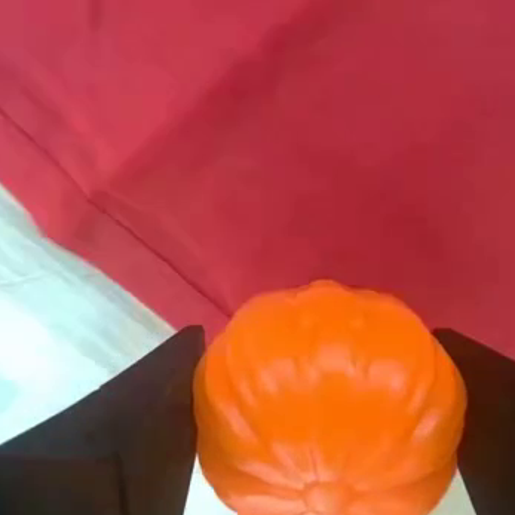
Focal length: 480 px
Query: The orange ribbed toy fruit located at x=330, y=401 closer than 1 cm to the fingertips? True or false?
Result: False
